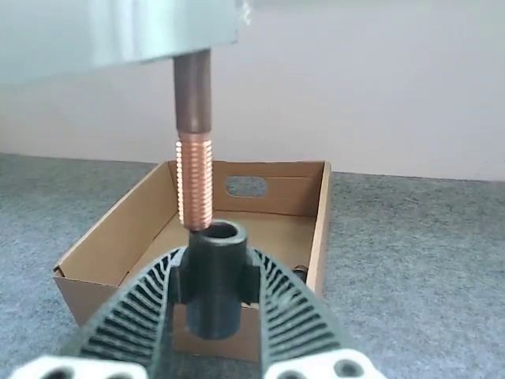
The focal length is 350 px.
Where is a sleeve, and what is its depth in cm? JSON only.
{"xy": [215, 288], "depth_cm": 11.5}
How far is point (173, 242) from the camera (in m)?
0.38
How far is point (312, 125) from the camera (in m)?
0.45
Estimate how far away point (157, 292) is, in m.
0.10
